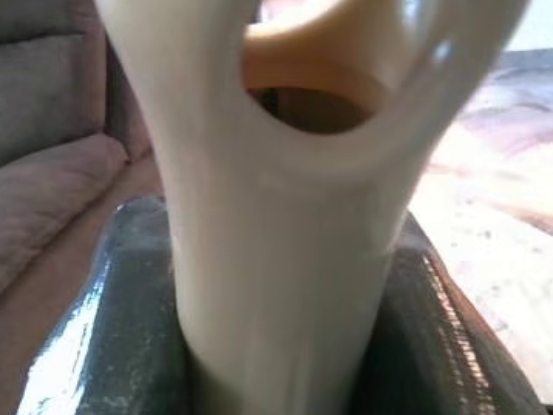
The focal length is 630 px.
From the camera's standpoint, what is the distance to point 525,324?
128.8 centimetres

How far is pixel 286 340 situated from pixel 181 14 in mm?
33

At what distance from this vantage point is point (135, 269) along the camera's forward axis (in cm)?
6.9

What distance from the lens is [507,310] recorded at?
1.333m

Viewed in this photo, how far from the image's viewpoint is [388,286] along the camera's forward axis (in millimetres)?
72

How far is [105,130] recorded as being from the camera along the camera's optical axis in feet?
3.539

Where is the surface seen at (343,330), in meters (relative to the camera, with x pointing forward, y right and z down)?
(0.062, 0.006, 0.012)

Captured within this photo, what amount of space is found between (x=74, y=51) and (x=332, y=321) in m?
0.985

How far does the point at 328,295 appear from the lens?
59mm

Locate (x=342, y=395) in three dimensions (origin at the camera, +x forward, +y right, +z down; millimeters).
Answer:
(69, 7, 20)

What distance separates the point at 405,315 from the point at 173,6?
3.9cm

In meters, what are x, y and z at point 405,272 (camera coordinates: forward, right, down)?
(0.073, 0.014, 0.007)

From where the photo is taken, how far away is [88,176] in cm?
93.0

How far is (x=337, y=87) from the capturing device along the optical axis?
6.8cm

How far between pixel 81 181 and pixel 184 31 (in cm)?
89.9

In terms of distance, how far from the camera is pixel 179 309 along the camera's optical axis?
6.4cm
